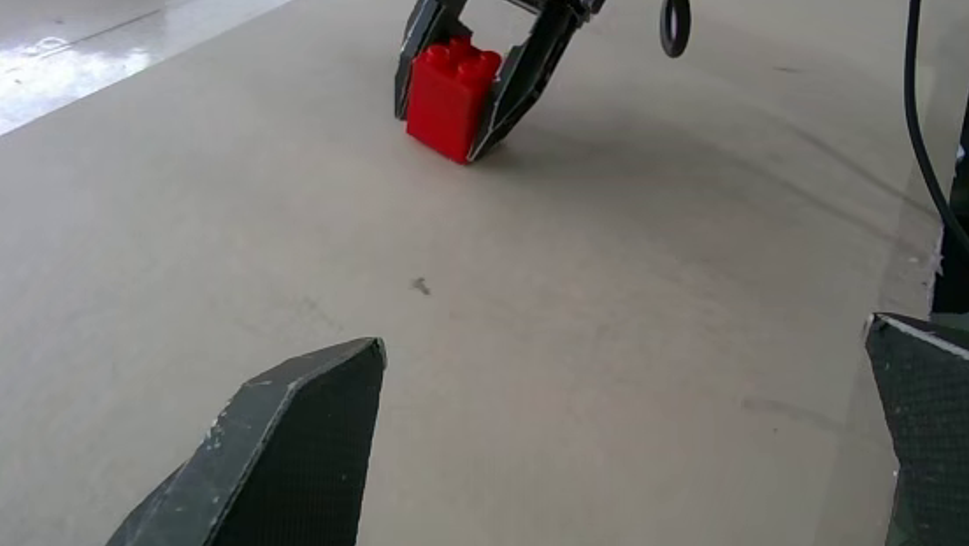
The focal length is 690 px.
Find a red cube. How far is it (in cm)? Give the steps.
Pixel: (453, 97)
Edge pixels: (429, 146), (465, 38)
Size in pixels = sqrt((465 - 429)^2 + (146 - 38)^2) = 114 px
Physical size: about 4.8 cm
Distance = focal length * physical size / size in pixels = 690 * 4.8 / 114 = 29.1 cm
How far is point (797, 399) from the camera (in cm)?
24.5
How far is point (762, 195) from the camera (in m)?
0.323
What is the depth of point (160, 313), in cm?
22.2
